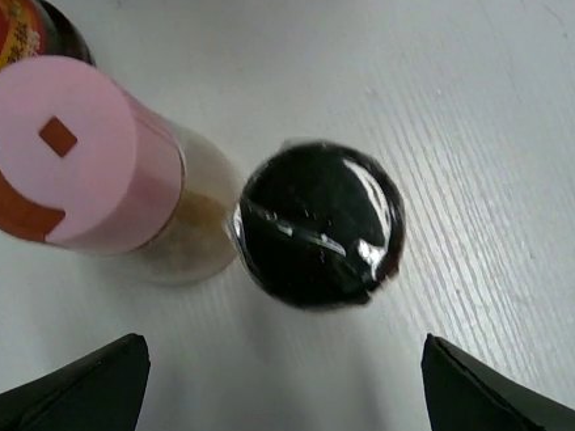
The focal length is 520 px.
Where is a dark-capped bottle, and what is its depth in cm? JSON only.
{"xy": [322, 227], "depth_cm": 11.9}
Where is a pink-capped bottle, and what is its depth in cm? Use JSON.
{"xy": [56, 152], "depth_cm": 12.4}
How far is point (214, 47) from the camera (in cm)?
22.9
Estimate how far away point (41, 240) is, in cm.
12.4
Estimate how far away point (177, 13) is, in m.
0.230
